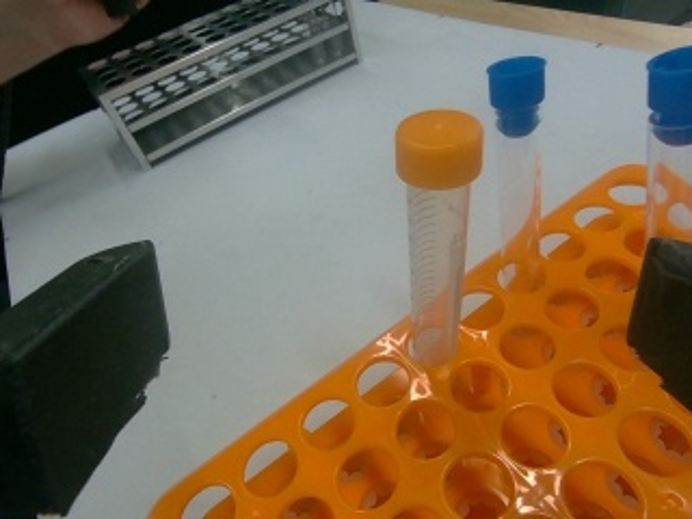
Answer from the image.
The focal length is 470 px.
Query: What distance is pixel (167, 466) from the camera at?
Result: Maybe 21.2 cm.
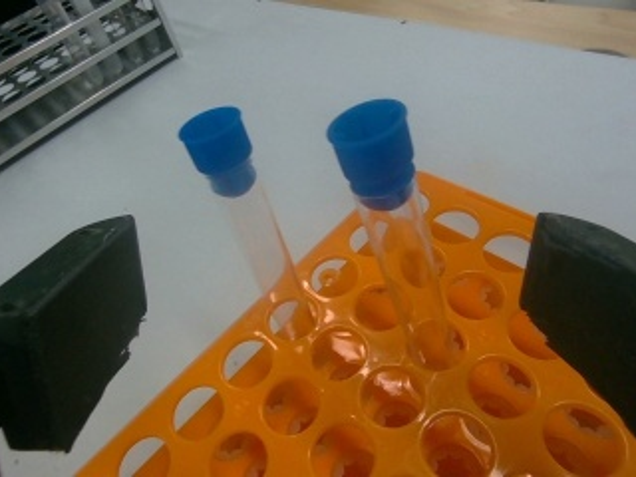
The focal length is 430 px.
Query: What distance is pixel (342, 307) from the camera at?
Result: Maybe 15.5 cm.
